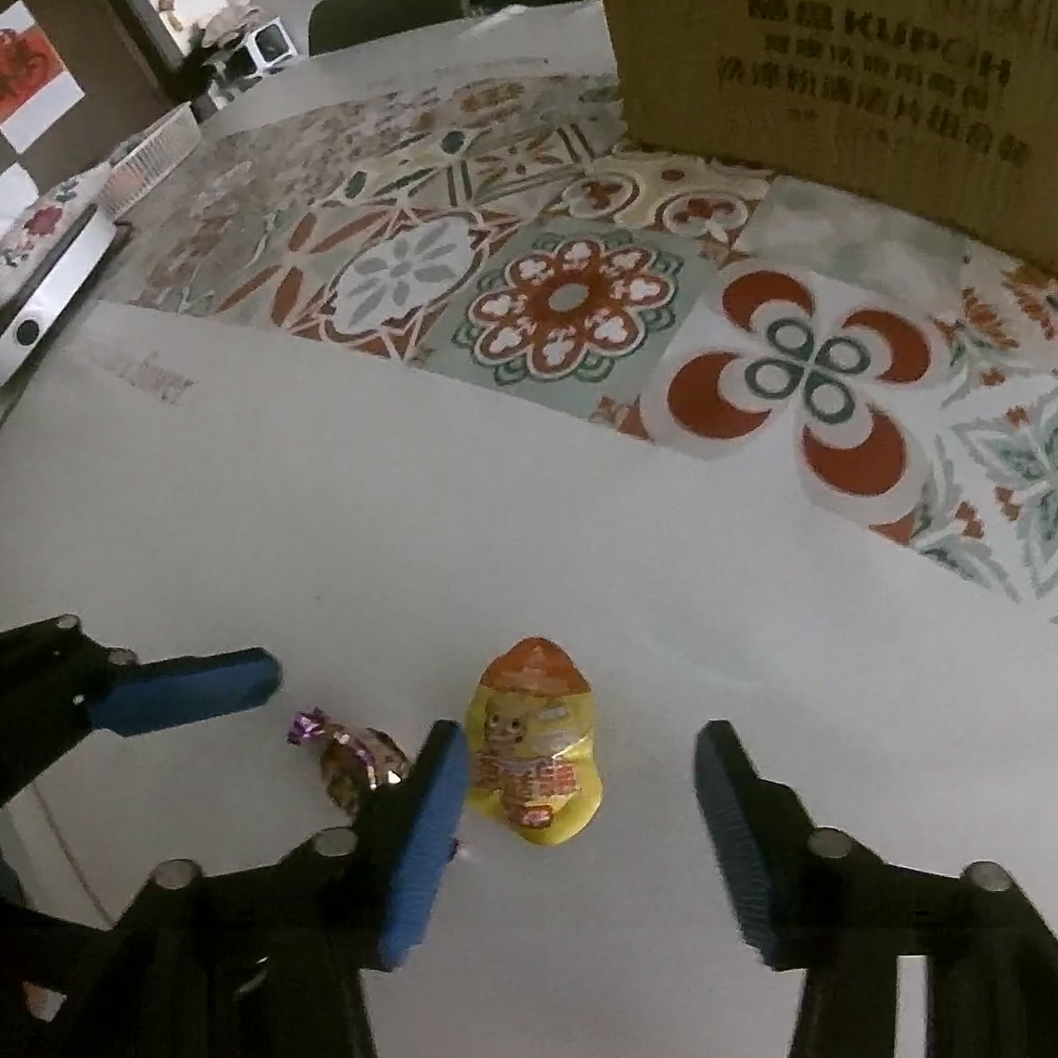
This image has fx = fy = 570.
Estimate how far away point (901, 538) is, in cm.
13.9
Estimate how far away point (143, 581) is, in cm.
19.1
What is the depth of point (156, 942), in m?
0.046
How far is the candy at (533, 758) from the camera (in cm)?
13.3
